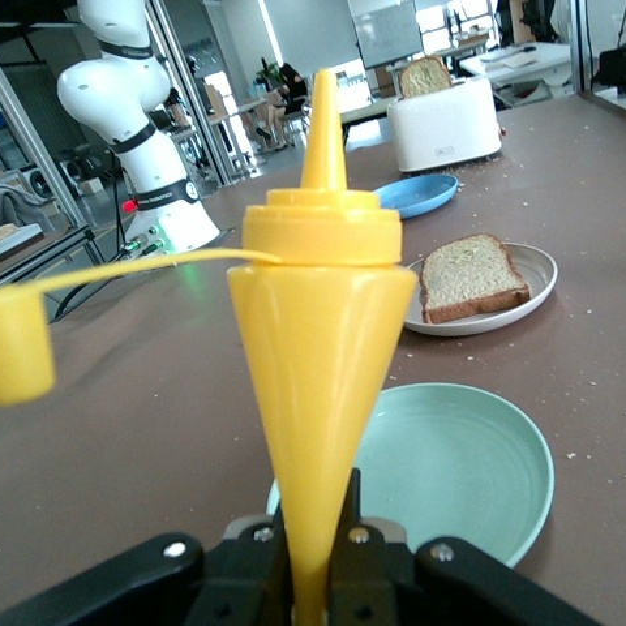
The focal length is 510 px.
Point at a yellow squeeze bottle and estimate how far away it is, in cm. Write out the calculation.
Location: (318, 313)
Endpoints: (240, 328), (388, 367)
Span in pixels = √((388 - 240)² + (367 - 328)²) = 153 px
Physical span ≈ 3.4 cm
Depth = focal length · physical span / span in pixels = 510 · 3.4 / 153 = 11.3 cm
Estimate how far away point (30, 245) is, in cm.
175.4
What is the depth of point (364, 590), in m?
0.092
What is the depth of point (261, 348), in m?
0.108
